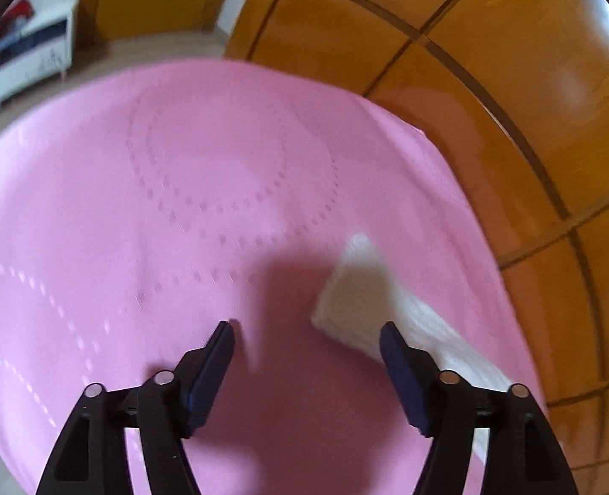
the surface at (448, 102) camera depth ... 34.0 cm
the surface at (392, 52) depth ... 36.0 cm
the surface at (197, 238) z distance from camera ... 14.4 cm
lens-to-surface at (282, 370) distance ... 13.3 cm
the surface at (123, 195) observed depth ... 13.1 cm
Euclidean the surface at (362, 49)–the surface at (123, 195) ... 49.5 cm
